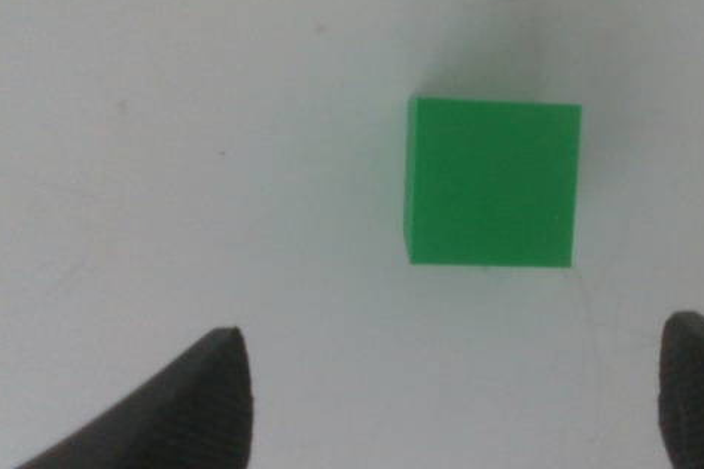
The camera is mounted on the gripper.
> The green cube at <493, 182> sideways from the fingers: how far?
1.2 cm to the right
> Can you tell how far the green cube at <493, 182> is from the camera?
roughly 20.1 cm
